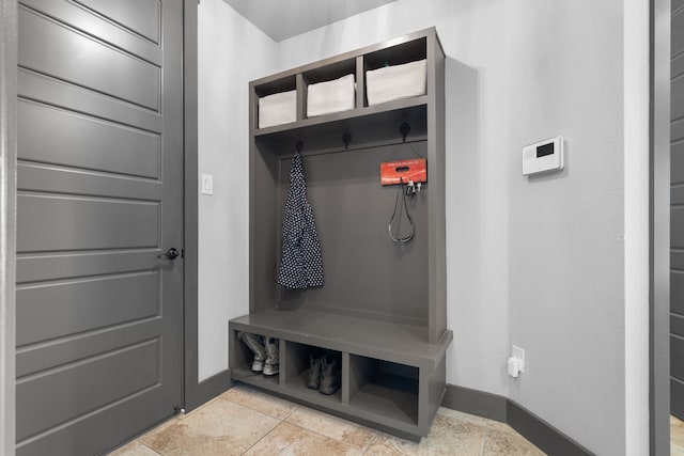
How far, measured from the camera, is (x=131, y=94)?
4.98 feet

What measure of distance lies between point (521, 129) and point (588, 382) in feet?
3.95

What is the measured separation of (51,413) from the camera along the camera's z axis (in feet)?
4.14

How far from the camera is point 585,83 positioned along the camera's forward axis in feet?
4.26

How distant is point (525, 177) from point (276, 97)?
1.60 meters

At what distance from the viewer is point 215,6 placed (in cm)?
194

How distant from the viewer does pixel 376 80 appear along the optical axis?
1739 millimetres

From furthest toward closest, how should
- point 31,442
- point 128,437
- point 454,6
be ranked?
point 454,6 > point 128,437 > point 31,442

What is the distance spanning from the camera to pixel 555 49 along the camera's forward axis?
144cm

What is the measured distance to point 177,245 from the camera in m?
1.72

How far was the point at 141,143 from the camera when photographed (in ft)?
5.11

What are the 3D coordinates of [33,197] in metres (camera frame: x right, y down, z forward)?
(-1.22, -0.12, 1.22)

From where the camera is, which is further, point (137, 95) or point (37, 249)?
point (137, 95)

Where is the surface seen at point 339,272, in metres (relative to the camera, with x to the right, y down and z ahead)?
(-0.02, 0.31, 2.16)

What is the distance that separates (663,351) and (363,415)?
1244 mm

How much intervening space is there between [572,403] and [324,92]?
2.02m

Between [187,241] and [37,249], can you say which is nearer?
[37,249]

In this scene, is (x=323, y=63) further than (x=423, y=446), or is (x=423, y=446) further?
(x=323, y=63)

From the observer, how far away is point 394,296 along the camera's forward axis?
197 centimetres

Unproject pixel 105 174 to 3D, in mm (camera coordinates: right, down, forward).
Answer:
(-1097, -248, 1424)

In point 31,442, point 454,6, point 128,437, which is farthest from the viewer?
point 454,6

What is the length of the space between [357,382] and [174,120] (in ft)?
5.86

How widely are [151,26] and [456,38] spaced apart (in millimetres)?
1691
